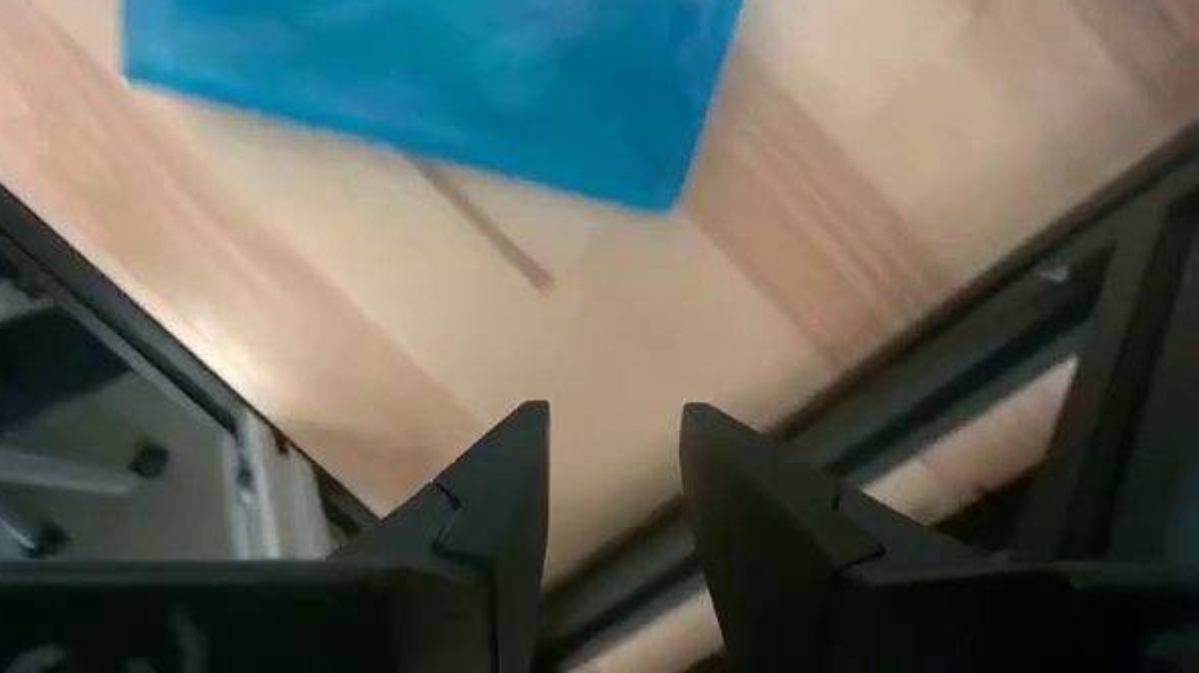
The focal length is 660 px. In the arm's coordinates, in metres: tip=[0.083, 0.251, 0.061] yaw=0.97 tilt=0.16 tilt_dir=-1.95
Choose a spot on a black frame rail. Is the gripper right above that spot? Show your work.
Black frame rail: at (876, 411)
Going straight down, the gripper lands at: (637, 272)
Error right in the picture ≈ 0.064 m
Error up in the picture ≈ -0.029 m
Picture right, in the arm's axes = (cos(yaw), sin(yaw)) = (cos(0.97), sin(0.97)) = (0.565, 0.825)
Picture up, in the arm's axes = (-sin(yaw), cos(yaw)) = (-0.825, 0.565)
Move = error right × picture right + error up × picture up = 0.064 × (0.565, 0.825) + (-0.029) × (-0.825, 0.565) = (0.060, 0.036) m
Target = tip + move = (0.083, 0.251) + (0.060, 0.036) = (0.143, 0.287) m
Distance to move = √(0.060² + 0.036²) = 0.070 m
Lined up (within 0.02 m)? 0.070 ≥ 0.02, so no
